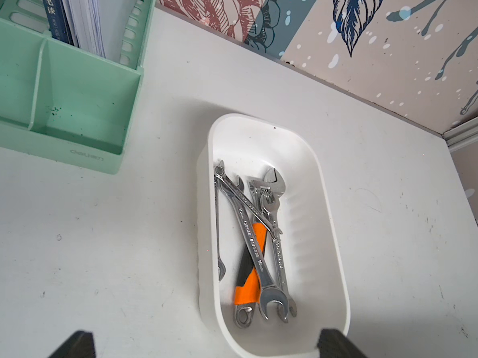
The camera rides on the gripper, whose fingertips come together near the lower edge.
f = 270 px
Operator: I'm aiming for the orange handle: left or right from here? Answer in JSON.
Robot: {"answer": "right"}
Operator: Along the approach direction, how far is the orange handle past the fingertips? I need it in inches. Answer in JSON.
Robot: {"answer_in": 6.4}
